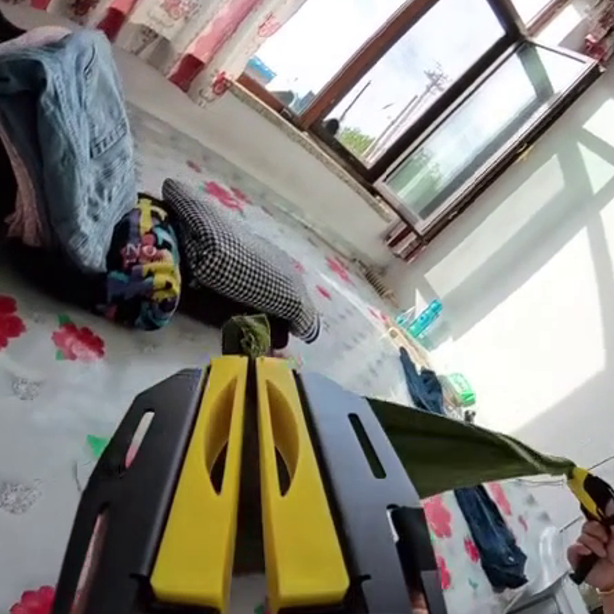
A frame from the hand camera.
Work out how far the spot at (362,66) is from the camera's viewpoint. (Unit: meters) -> 2.41 metres
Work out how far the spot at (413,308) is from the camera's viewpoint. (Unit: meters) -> 2.92 metres
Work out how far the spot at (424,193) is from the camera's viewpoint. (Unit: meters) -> 3.01 metres
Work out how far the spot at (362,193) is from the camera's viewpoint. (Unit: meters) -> 2.76 metres
